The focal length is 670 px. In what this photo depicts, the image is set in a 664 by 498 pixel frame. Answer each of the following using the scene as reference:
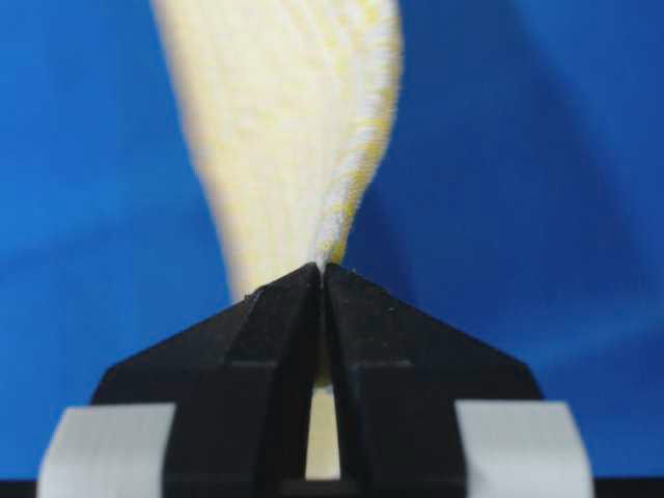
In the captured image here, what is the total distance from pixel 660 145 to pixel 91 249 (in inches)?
10.57

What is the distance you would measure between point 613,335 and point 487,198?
78mm

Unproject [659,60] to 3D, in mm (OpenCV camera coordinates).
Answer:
(145, -87, 295)

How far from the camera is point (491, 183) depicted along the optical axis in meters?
0.295

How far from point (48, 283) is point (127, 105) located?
0.342ft

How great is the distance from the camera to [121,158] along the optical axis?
1.162 feet

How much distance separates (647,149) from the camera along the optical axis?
28.1 cm

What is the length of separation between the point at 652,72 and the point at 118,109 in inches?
10.46

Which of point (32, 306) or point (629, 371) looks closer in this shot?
point (629, 371)

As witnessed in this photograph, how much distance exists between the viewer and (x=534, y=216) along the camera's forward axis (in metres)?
0.283

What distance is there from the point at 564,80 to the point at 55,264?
26.5cm

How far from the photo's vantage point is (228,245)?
31.2 cm

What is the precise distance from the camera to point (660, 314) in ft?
0.827

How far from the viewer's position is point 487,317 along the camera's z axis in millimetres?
272

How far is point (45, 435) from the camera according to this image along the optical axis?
0.305 metres

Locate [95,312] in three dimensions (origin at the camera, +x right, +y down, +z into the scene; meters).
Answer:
(-0.112, 0.026, 0.326)

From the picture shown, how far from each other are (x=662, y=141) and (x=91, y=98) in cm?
29.1

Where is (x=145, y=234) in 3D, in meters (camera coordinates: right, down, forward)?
(-0.090, -0.012, 0.332)

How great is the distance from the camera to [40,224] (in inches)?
14.19
